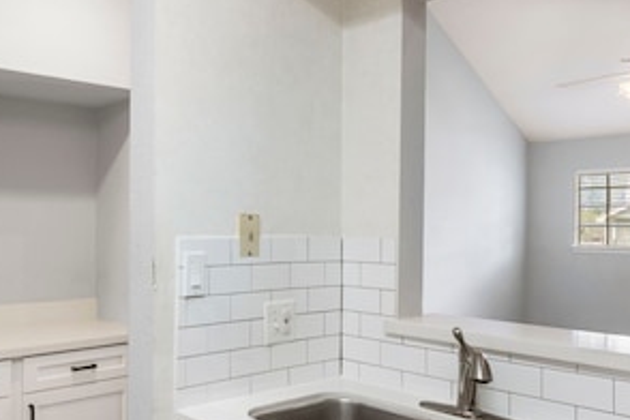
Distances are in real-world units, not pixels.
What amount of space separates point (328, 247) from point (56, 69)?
4.30 feet

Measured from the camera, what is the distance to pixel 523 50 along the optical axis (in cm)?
597

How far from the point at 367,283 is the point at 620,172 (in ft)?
21.6

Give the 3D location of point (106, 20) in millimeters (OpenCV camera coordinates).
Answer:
(-879, -789, 2526)

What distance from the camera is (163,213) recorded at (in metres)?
1.51

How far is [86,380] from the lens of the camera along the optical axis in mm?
2367

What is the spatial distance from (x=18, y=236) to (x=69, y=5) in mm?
1045

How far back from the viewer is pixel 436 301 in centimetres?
581

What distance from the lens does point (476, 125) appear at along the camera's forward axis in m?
6.70

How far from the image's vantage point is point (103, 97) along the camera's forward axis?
272cm

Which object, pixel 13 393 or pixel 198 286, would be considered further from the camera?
pixel 13 393

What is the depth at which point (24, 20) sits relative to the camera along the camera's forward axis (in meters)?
2.26

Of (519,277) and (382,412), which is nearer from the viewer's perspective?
(382,412)

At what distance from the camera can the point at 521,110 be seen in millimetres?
7219

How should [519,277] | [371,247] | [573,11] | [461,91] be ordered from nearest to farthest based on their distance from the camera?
[371,247] → [573,11] → [461,91] → [519,277]

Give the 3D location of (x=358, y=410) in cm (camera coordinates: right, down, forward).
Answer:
(11, 56, 177)

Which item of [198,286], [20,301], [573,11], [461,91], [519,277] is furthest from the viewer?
[519,277]

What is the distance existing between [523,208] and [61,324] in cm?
627

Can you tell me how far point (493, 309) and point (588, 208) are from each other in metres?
1.82

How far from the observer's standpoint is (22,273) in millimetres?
2669

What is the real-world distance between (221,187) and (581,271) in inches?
271

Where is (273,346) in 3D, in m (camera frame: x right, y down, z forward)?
(-0.13, 0.39, 1.77)
